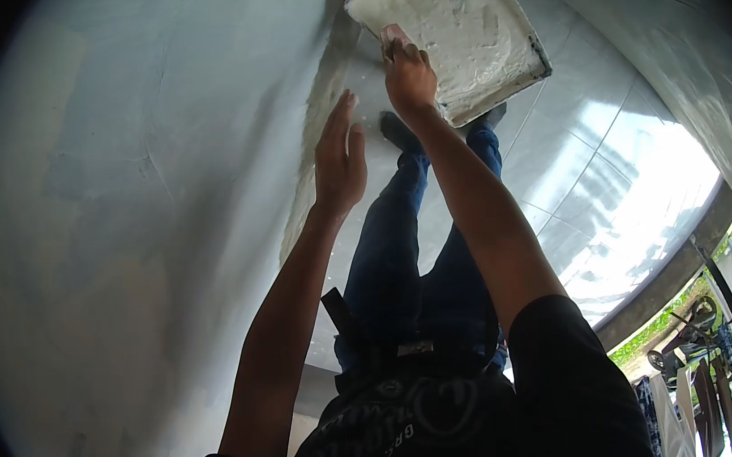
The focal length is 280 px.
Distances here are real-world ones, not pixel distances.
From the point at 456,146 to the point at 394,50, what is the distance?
19.7cm

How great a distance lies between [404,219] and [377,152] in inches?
18.90

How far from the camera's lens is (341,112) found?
1.059 ft

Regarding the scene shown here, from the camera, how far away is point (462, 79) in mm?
477

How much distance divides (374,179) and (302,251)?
837 mm

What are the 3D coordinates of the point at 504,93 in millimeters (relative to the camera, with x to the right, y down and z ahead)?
(284, -292, 474)

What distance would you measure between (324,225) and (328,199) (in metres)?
0.033

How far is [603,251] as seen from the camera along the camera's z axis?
5.353 ft

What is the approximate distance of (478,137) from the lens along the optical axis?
83.5 centimetres

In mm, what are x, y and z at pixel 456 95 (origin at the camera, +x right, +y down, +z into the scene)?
(184, -282, 506)

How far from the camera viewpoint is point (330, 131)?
0.324 metres

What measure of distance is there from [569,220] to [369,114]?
3.517ft

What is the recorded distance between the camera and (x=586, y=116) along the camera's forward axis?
0.815 m

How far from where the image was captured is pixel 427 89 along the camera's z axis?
1.215ft

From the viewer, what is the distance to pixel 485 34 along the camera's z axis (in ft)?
1.305

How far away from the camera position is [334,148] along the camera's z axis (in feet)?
1.037

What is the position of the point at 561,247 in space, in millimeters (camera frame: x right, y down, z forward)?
(1034, 80, 1189)
